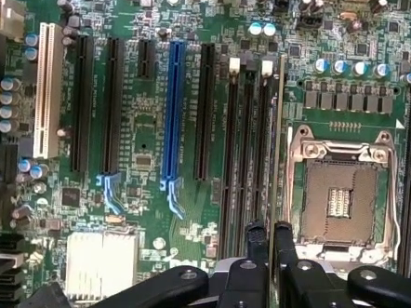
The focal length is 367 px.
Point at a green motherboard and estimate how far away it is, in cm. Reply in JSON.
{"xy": [141, 106], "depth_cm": 24.7}
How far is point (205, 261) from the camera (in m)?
0.251
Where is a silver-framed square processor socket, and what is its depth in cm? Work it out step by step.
Position in the image: (345, 199)
Edges: (287, 192), (396, 201)
Size in pixels = √((396 - 287)² + (201 - 192)²) = 109 px
Actual size ≈ 7.5 cm
Depth = focal length × actual size / size in pixels = 367 × 7.5 / 109 = 25.3 cm
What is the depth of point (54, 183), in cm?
24.7
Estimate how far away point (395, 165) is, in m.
0.250
